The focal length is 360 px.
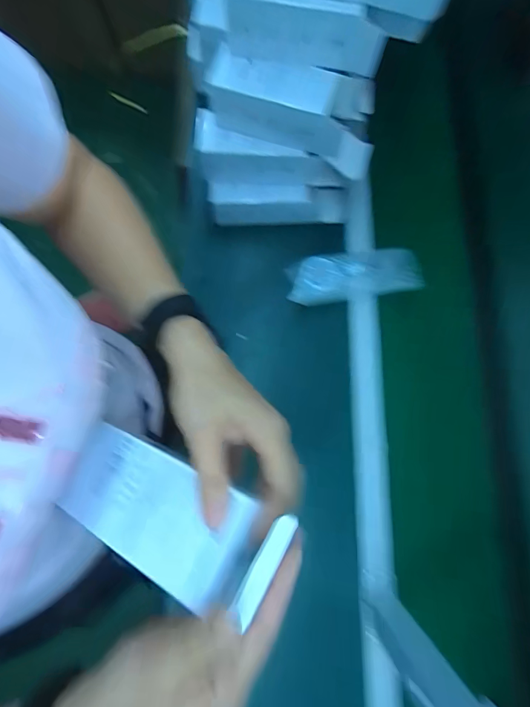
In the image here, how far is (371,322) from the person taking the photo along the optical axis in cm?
60.2

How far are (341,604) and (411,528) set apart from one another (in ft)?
0.527

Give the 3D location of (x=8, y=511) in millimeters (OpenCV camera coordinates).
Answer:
(-127, 78, 176)

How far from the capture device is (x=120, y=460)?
27.8 centimetres

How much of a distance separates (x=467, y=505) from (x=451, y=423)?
12.9cm

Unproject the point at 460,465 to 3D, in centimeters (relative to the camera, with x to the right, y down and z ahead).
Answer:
(31.7, 18.2, 57.7)

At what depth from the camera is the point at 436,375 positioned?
57.8 centimetres

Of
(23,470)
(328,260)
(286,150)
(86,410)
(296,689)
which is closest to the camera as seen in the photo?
(23,470)

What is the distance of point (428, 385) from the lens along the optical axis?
0.586m

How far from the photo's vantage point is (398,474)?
606mm

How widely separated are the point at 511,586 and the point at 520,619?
0.037 metres

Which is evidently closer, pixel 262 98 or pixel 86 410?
pixel 86 410

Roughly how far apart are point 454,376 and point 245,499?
46.5 cm

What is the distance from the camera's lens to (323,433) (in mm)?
632

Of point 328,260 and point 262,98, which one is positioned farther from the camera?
point 328,260

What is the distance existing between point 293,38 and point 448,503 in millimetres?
695

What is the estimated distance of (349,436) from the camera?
62.2cm

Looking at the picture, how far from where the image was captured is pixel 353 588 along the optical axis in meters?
0.540

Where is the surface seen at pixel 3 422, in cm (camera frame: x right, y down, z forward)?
(-12.5, 3.3, 16.9)

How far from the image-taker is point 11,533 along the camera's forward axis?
0.587 feet

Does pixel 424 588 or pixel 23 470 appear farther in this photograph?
pixel 424 588

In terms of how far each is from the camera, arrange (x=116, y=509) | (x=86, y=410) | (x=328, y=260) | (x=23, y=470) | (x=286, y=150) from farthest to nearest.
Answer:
(x=328, y=260) → (x=286, y=150) → (x=116, y=509) → (x=86, y=410) → (x=23, y=470)

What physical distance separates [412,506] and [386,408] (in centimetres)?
16.5
